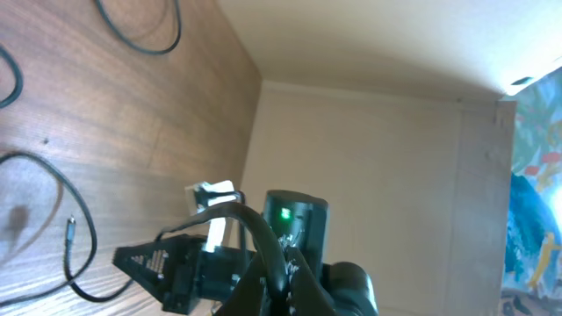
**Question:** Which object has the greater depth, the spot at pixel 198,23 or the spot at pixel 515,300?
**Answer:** The spot at pixel 515,300.

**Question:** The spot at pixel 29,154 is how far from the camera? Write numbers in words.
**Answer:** Three hundred five millimetres.

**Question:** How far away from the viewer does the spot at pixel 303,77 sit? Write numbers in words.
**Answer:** Nine hundred twenty-seven millimetres.

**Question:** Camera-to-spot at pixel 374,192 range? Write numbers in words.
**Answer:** Eight hundred eighty millimetres.

